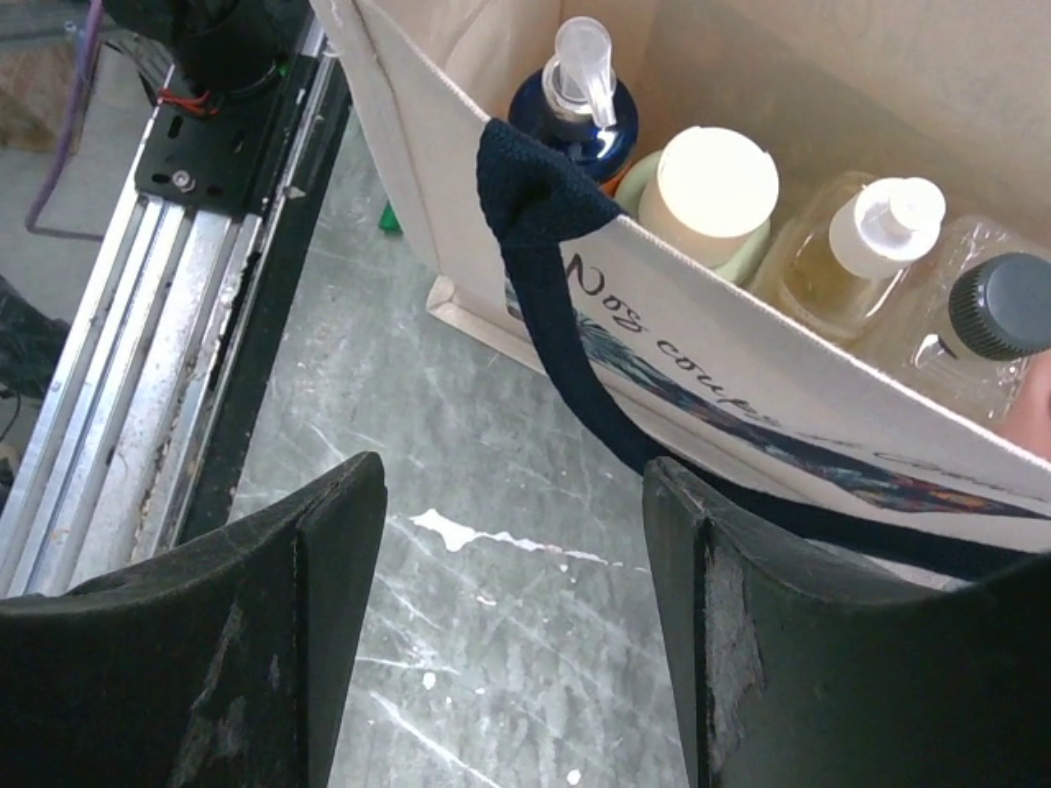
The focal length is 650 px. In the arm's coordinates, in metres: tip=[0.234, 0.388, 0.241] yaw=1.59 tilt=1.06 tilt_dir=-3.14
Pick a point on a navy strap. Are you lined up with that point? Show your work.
Navy strap: at (537, 204)
Going straight down, the gripper lands at: (519, 489)
Error right in the image ≈ 0.002 m
Error up in the image ≈ 0.058 m
Image right, in the arm's axes = (cos(yaw), sin(yaw)) = (cos(1.59), sin(1.59)) = (-0.019, 1.000)
Image up, in the arm's axes = (-sin(yaw), cos(yaw)) = (-1.000, -0.019)
Move = error right × image right + error up × image up = 0.002 × (-0.019, 1.000) + 0.058 × (-1.000, -0.019) = (-0.058, 0.001) m
Target = tip + move = (0.234, 0.388) + (-0.058, 0.001) = (0.176, 0.389) m
Distance to move = √((-0.058)² + 0.001²) = 0.058 m
Lined up (within 0.02 m)? 0.058 ≥ 0.02, so no
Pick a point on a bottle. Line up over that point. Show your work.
Bottle: at (575, 107)
Going straight down, the gripper lands at: (519, 489)
Error right in the image ≈ 0.019 m
Error up in the image ≈ 0.138 m
Image right, in the arm's axes = (cos(yaw), sin(yaw)) = (cos(1.59), sin(1.59)) = (-0.019, 1.000)
Image up, in the arm's axes = (-sin(yaw), cos(yaw)) = (-1.000, -0.019)
Move = error right × image right + error up × image up = 0.019 × (-0.019, 1.000) + 0.138 × (-1.000, -0.019) = (-0.138, 0.016) m
Target = tip + move = (0.234, 0.388) + (-0.138, 0.016) = (0.096, 0.404) m
Distance to move = √((-0.138)² + 0.016²) = 0.139 m
Already lined up (within 0.02 m)? 0.139 ≥ 0.02, so no
